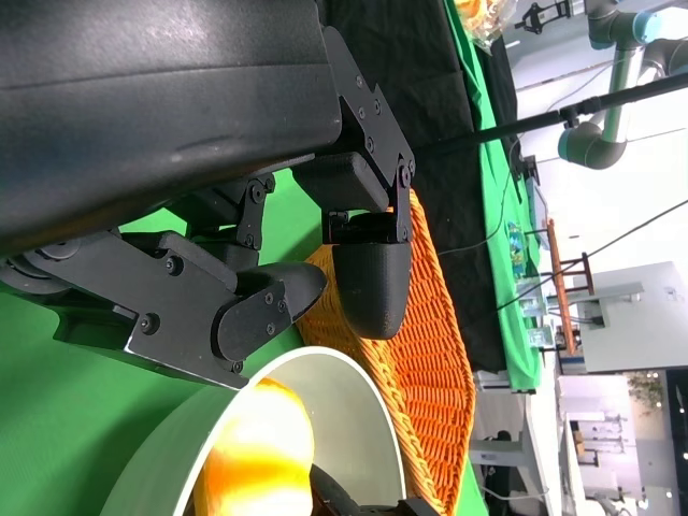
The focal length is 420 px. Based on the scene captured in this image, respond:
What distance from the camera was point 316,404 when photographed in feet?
1.02

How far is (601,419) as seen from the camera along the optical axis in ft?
23.15

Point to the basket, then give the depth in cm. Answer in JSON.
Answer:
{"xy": [431, 355], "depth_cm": 51.1}

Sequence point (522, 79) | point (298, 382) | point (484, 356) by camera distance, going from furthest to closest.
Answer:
point (522, 79)
point (484, 356)
point (298, 382)

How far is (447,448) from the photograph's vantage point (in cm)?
46.7

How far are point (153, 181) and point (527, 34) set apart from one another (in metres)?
1.61

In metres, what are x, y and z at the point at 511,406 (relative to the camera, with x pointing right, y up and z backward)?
(0.728, -0.679, -1.925)

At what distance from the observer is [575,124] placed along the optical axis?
0.74m

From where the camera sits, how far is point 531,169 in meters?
1.65

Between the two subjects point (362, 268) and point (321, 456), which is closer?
point (362, 268)

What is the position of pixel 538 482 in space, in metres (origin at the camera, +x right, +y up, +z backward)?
(0.569, -0.684, -1.278)

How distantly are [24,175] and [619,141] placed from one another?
5.072 feet

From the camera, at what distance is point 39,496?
182mm

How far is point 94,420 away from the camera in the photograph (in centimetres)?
20.6

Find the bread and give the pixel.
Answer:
(257, 452)

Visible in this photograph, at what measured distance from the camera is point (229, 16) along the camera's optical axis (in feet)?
0.21

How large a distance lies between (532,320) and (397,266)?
103.6cm

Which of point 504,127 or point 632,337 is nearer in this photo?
point 504,127

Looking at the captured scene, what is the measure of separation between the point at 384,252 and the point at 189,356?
0.07 meters
